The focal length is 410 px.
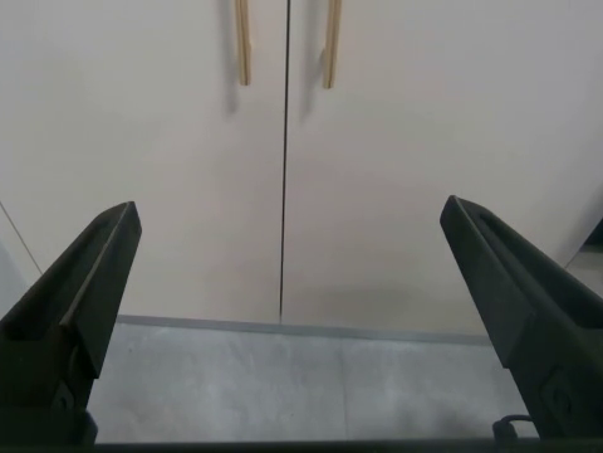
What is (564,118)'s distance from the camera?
440 millimetres

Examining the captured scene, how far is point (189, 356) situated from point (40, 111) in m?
0.484

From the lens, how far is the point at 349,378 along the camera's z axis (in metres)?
0.734

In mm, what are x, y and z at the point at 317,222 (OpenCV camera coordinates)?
(18, -6, 526)

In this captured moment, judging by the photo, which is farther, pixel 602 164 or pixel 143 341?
pixel 143 341

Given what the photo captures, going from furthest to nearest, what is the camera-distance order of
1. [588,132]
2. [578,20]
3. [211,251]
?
[211,251], [588,132], [578,20]

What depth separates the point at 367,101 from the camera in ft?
1.368

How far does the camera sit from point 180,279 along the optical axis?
0.596m

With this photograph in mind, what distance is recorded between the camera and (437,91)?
41.2cm

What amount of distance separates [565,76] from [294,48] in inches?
10.07

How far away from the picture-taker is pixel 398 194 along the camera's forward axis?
500 millimetres

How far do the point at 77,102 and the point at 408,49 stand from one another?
0.332 m

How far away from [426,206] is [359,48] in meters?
0.215

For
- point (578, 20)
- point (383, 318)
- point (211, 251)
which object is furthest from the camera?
point (383, 318)

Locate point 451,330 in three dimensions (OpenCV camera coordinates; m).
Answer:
(0.245, 0.171, 0.702)

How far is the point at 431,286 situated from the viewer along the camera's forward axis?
0.620m

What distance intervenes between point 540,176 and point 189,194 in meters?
0.406

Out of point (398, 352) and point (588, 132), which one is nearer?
point (588, 132)

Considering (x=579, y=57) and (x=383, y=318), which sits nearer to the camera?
(x=579, y=57)

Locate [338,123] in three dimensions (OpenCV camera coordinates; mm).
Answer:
(37, -106, 432)

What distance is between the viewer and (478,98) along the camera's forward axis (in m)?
0.419

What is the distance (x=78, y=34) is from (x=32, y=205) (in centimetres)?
25.0

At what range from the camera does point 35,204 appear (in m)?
0.500
